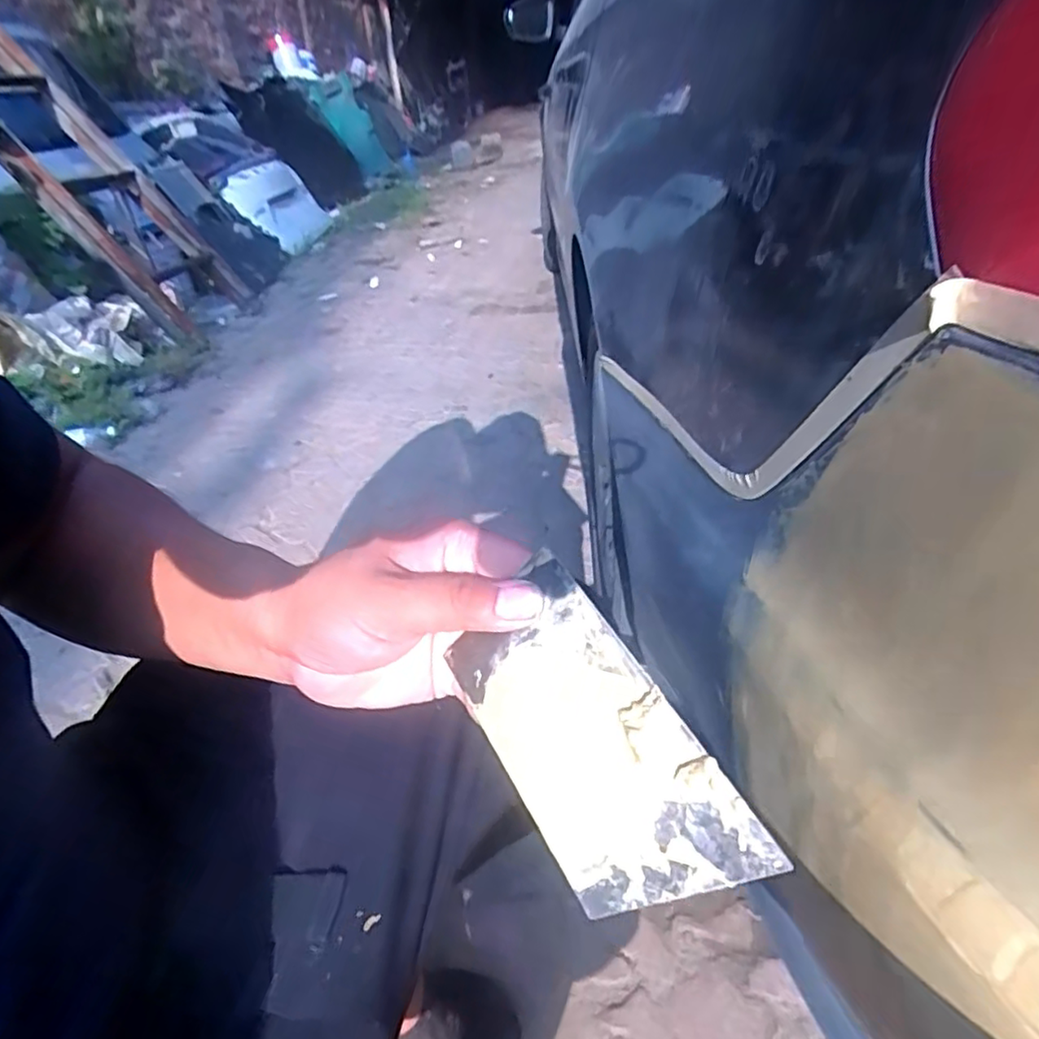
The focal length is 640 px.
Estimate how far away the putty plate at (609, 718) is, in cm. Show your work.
Opposite edges: (535, 556), (772, 877)
True size: about 15.7 cm
Apparent size = sqrt((772 - 535)^2 + (877 - 556)^2) = 399 px
Distance = focal length * true size / apparent size = 640 * 15.7 / 399 = 25.2 cm
